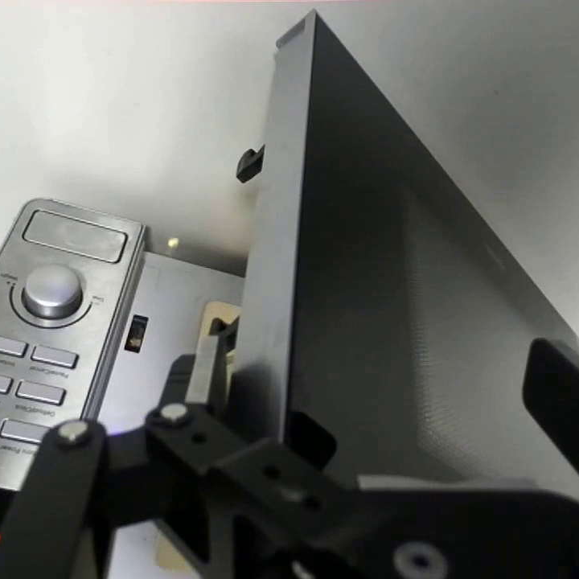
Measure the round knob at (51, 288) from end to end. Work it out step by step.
Real span ~ 3.3 cm
Opposite edges: (51, 264), (51, 318)
Span in pixels = 318 - 264 = 54 px
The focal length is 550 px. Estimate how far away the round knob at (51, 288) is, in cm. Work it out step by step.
Distance from the camera = focal length * real span / span in pixels = 550 * 3.3 / 54 = 33.6 cm
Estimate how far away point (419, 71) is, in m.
0.288
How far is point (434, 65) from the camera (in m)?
0.284
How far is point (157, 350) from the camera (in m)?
0.359
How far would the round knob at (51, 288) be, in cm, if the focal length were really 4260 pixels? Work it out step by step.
Distance from the camera = focal length * real span / span in pixels = 4260 * 3.3 / 54 = 260.3 cm
